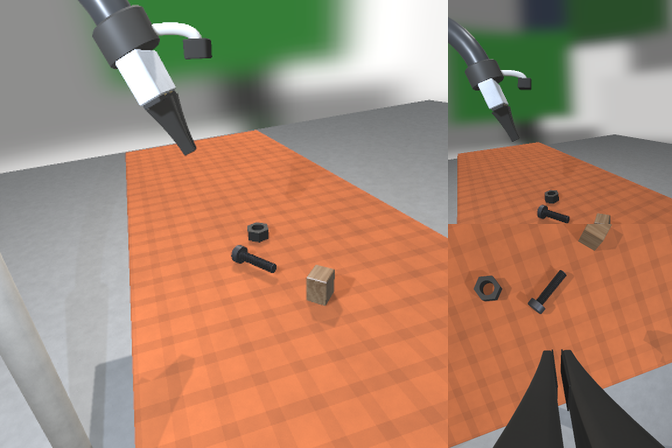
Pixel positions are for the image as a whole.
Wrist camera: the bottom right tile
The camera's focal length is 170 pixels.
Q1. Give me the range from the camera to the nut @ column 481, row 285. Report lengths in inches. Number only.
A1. 11.1

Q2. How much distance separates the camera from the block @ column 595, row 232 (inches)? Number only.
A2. 10.9

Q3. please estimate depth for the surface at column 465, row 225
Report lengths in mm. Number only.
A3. 282

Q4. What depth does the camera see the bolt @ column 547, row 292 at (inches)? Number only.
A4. 11.5

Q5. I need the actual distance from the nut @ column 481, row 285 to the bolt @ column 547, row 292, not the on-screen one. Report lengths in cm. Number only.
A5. 11.3

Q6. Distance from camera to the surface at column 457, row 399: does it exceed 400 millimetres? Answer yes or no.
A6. No

